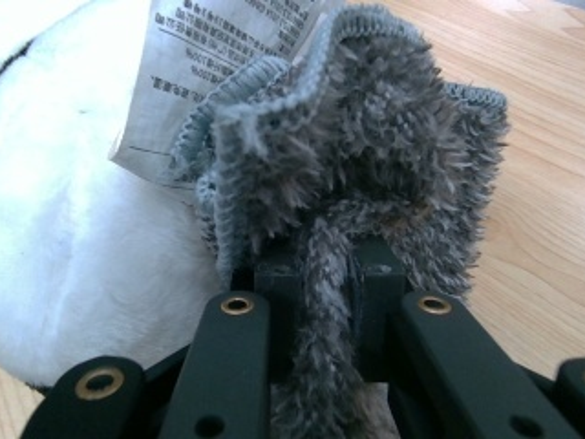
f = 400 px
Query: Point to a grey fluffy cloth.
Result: (x=368, y=138)
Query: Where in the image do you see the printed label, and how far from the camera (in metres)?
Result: (x=212, y=55), 0.09 m
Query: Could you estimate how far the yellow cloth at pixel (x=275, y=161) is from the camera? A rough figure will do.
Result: no yellow cloth visible
